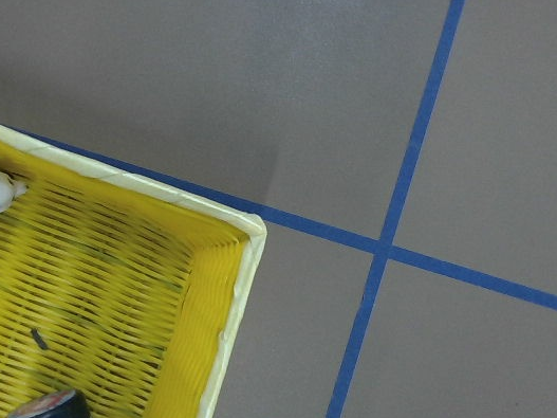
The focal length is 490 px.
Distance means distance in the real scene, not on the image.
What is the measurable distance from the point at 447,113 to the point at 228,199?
17.0 cm

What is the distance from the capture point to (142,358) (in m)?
0.327

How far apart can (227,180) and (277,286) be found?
0.082m

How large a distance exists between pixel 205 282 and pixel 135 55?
0.167m

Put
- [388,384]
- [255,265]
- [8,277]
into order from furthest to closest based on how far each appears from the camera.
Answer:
1. [388,384]
2. [8,277]
3. [255,265]

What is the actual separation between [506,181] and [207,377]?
0.251m

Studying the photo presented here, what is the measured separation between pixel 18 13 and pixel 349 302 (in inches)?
12.17

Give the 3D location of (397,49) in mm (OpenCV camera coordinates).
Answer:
(87, -116, 353)

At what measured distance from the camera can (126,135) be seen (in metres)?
0.337

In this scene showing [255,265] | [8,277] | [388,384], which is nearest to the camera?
[255,265]

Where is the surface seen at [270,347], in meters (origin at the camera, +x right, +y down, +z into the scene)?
(-0.006, 0.097, 0.345)

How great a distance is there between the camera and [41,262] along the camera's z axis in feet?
1.059

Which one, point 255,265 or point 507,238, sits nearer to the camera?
point 255,265

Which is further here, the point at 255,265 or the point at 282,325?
the point at 282,325

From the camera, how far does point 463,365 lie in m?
0.358

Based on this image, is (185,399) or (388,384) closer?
(185,399)

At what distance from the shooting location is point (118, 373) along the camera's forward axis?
327mm

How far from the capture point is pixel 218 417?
341 mm

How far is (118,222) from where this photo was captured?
32.6cm

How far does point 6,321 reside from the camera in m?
0.322

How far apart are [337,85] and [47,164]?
7.92 inches

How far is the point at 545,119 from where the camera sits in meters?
0.363

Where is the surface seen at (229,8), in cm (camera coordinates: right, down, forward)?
(-3.5, -14.3, 34.3)
